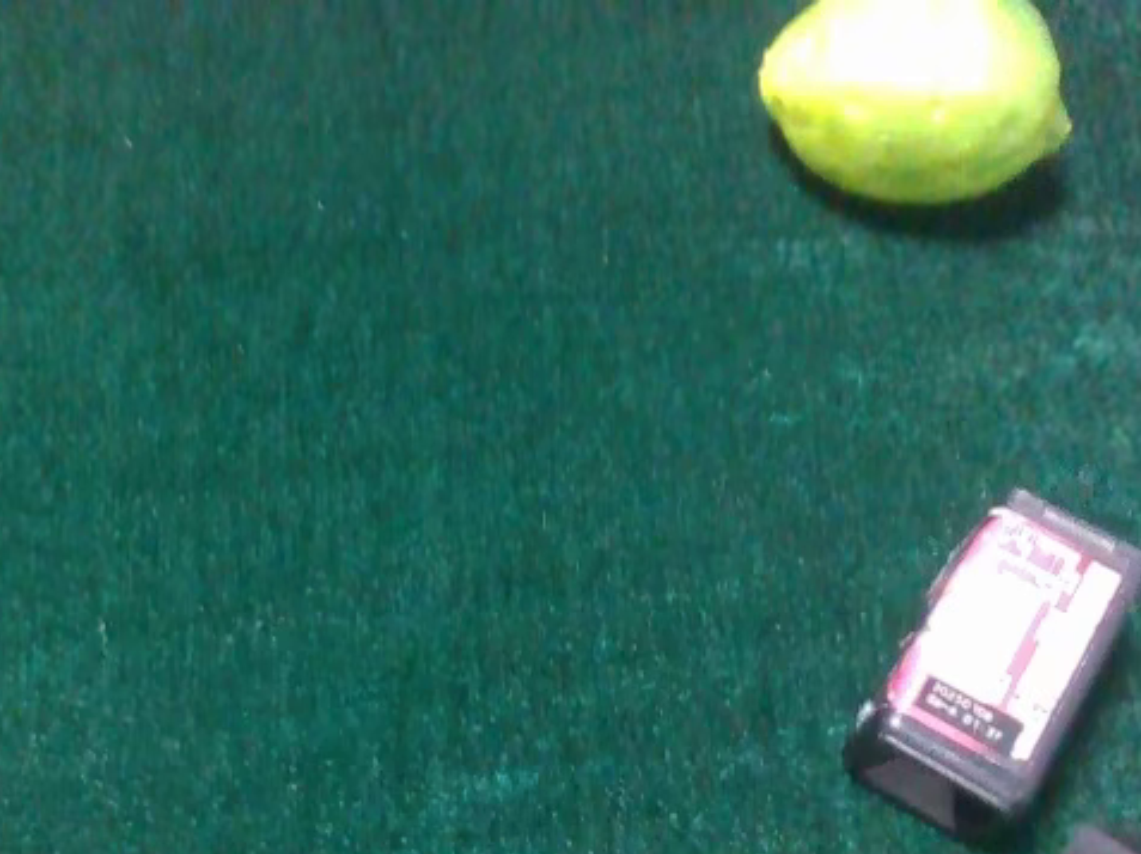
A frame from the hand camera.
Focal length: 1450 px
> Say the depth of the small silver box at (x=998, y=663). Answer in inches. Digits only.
14.2
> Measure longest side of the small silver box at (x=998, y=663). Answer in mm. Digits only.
85
